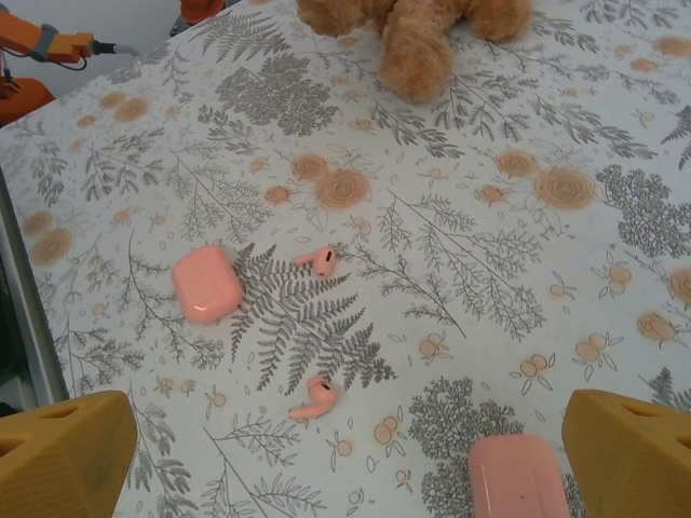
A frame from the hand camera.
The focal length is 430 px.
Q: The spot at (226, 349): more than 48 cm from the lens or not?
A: No
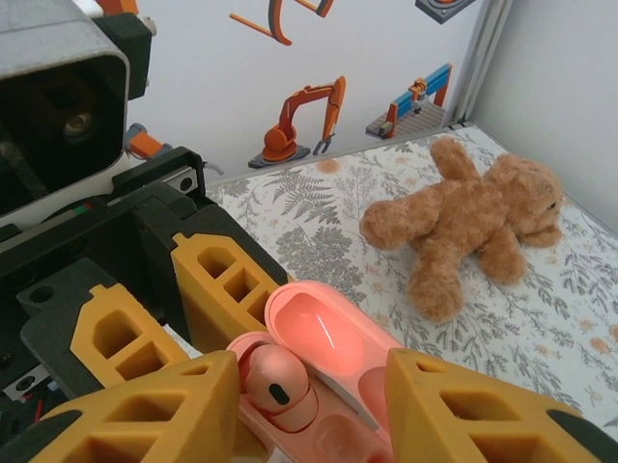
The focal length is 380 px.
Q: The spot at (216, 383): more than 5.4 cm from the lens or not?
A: Yes
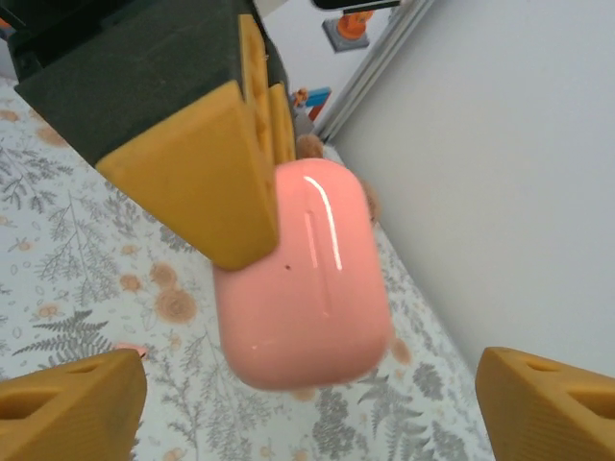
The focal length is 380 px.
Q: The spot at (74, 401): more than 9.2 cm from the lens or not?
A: No
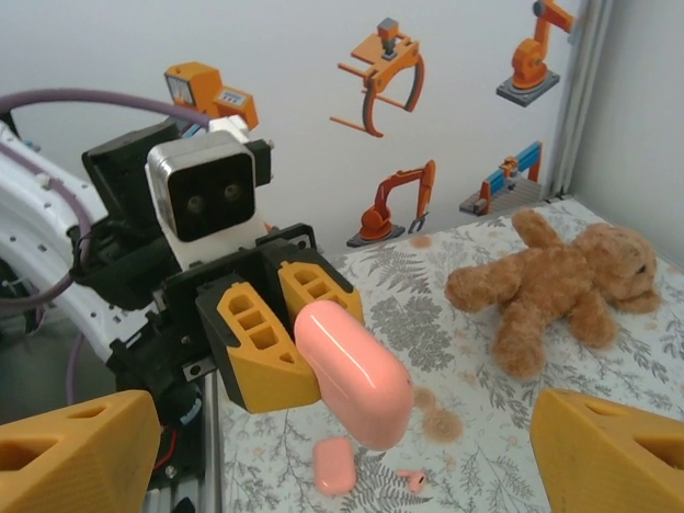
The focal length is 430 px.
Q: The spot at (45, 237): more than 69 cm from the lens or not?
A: No
